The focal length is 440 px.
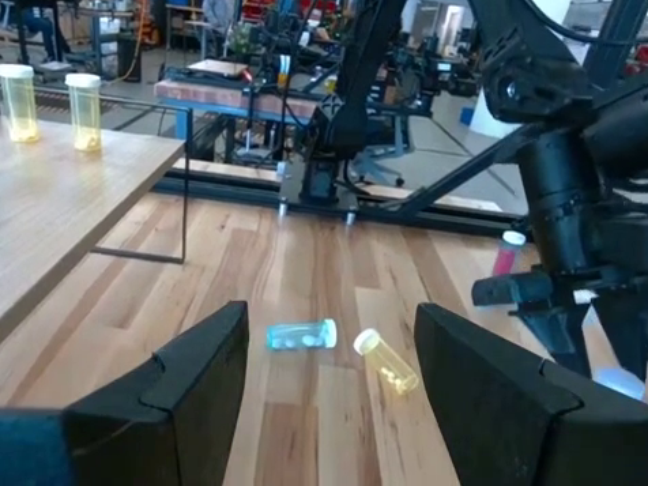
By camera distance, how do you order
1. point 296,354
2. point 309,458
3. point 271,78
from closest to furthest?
point 309,458
point 296,354
point 271,78

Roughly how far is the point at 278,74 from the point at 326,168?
42.24 inches

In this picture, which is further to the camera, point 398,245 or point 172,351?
point 398,245

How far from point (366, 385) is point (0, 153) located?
0.364m

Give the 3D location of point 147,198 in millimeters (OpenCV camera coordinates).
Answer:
(-273, -69, 667)

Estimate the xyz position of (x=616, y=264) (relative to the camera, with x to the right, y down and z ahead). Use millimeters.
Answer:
(211, 16, 328)

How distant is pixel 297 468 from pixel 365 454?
0.053m

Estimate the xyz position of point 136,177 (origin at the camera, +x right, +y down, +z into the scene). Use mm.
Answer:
(-150, -52, 345)

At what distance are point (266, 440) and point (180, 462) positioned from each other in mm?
284

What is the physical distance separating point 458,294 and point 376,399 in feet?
0.740

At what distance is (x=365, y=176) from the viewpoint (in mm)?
767

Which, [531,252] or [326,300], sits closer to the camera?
[326,300]

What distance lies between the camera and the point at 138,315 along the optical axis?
1.373 feet

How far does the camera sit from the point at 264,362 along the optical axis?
391 millimetres

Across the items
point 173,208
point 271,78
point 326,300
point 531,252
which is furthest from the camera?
point 271,78

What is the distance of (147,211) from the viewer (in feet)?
2.042

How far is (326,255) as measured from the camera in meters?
0.588

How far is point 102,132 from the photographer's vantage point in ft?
1.409

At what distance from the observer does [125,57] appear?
488.1 centimetres

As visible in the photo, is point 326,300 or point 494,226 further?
point 494,226

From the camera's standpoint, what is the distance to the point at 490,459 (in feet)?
0.248

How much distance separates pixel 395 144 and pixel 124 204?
1.483 ft

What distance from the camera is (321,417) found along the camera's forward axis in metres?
0.346
